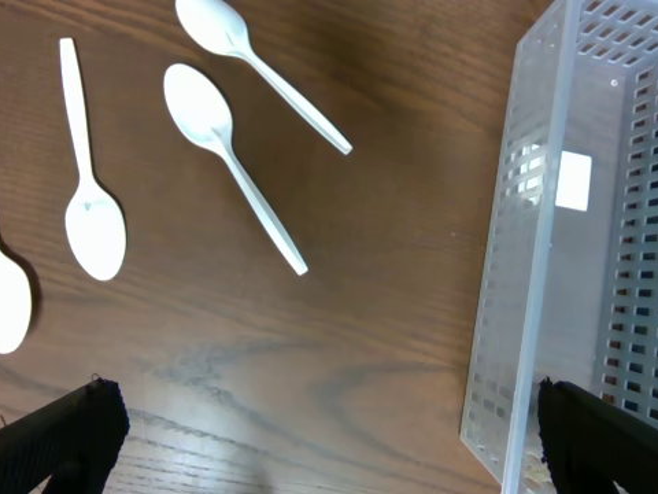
What's the depth of the spare spoons at 91,206 in this frame? Reply in plain English. Answer: I'd estimate 0.300 m.
Can you measure the surface at 653,104 to the spare spoons at 91,206? Reply in plain English. Answer: Around 0.422 m, point to point.
Estimate the distance between the camera and the surface at 457,187. Reply in plain English. Answer: Its depth is about 0.342 m.
i need the depth for the surface at 44,369
Reply in plain English. Answer: I'd say 0.292 m.
What is the distance between the camera and the surface at 384,316? Reply in plain English. Answer: I'd say 0.327 m.
Say the depth of the surface at 300,345. Reply in plain English. Answer: 0.317 m.
Camera-to-surface at 403,443 range? Reply in plain English. Answer: It's roughly 0.323 m from the lens.
